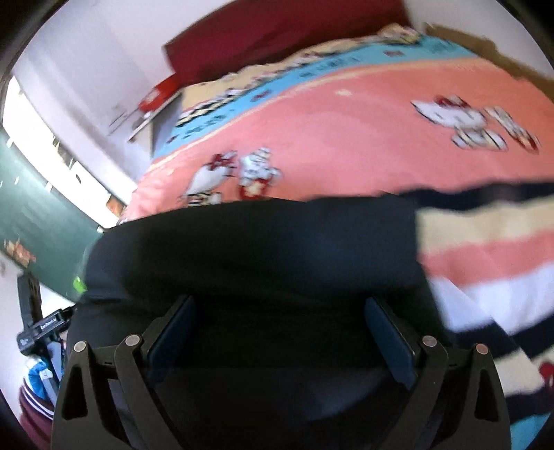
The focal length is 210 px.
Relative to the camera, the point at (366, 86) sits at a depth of 16.6 inches.
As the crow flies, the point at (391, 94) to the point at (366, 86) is 3.6 inches.
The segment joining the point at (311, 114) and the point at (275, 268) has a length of 17.3 inches.
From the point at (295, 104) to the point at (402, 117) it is 11.7 inches.
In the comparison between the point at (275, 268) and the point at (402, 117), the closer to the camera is the point at (275, 268).
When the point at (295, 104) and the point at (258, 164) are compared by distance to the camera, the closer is the point at (258, 164).
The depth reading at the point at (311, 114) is 16.9 inches.
